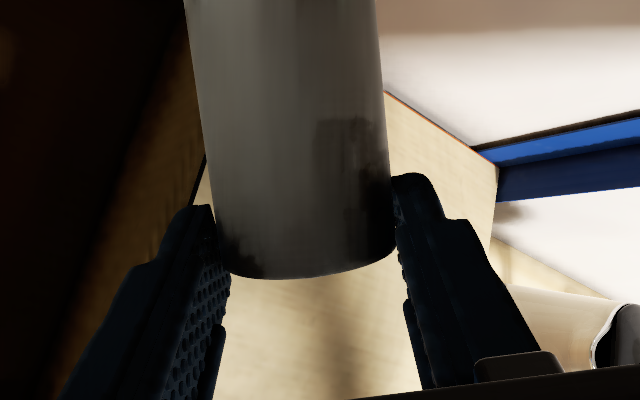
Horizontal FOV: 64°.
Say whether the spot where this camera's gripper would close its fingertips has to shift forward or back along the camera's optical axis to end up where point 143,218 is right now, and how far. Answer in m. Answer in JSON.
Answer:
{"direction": "forward", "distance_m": 0.050}

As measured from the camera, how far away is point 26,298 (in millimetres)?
238

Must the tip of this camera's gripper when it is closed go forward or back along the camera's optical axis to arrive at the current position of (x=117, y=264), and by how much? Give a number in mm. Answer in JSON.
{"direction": "forward", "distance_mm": 54}

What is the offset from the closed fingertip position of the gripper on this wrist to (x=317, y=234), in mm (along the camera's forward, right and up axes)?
(-27, 3, 1)

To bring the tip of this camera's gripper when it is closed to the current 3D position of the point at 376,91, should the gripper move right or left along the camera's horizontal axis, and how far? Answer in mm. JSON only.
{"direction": "right", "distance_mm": 19}

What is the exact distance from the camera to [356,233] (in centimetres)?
13.0

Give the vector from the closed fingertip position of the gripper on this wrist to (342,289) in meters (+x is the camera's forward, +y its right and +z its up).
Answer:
(0.203, 0.019, -0.053)

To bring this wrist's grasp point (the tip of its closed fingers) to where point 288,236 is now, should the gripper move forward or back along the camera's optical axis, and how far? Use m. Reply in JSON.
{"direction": "back", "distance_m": 0.027}

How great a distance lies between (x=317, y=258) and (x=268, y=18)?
0.058 metres

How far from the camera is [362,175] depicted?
13.0cm

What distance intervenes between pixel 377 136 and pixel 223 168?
0.041 meters

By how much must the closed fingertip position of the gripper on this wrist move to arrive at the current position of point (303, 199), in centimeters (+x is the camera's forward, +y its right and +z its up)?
(-2.8, 0.0, 0.9)

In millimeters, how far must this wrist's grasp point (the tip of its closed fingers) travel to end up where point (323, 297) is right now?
201

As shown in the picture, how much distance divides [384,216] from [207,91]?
5.6 centimetres

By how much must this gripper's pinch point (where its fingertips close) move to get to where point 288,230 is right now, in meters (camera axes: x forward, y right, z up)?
(-0.027, -0.004, 0.002)

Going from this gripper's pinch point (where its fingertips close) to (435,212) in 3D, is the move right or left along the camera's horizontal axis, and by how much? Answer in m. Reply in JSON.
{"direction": "right", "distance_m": 0.031}

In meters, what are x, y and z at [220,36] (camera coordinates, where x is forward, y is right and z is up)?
(0.123, -0.024, 0.039)

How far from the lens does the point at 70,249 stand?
0.251 meters

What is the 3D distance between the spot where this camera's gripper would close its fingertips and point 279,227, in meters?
0.027

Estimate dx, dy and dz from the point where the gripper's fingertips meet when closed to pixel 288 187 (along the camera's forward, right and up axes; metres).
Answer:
(-0.029, -0.004, 0.012)
